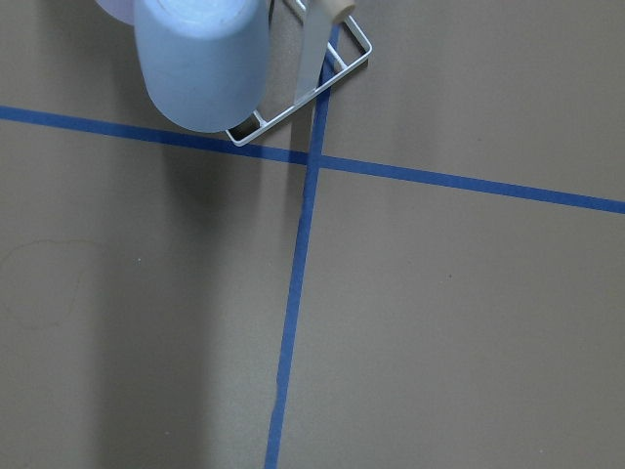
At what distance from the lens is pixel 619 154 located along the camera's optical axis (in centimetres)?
38.2

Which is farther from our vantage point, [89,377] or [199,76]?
[89,377]

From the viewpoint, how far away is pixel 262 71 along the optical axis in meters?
0.253

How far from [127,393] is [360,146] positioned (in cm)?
27.1

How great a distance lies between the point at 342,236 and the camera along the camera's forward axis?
366 millimetres

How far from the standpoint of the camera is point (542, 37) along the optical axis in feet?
1.230

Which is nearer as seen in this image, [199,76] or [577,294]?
[199,76]

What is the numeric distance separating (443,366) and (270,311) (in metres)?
0.152

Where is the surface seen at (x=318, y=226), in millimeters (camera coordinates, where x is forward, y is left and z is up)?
(365, -5, 5)

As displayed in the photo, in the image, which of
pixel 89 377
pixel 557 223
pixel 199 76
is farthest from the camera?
pixel 557 223

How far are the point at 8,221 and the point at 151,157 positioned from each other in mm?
120

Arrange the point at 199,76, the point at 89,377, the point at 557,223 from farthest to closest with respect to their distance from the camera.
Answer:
1. the point at 557,223
2. the point at 89,377
3. the point at 199,76

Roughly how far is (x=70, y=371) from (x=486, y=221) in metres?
0.356

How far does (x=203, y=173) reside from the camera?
35.7cm

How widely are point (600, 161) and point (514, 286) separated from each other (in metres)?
0.129

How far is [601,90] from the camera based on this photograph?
1.246ft

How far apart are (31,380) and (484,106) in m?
0.424

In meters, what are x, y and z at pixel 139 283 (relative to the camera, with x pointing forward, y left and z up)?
(0.355, 0.137, -0.040)

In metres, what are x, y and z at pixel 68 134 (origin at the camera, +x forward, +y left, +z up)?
(0.349, 0.189, 0.076)

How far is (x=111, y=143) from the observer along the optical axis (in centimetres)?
35.1

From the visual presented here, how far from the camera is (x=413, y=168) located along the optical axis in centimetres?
36.9

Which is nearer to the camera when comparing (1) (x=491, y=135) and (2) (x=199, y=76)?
(2) (x=199, y=76)

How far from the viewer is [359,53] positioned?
1.190 ft
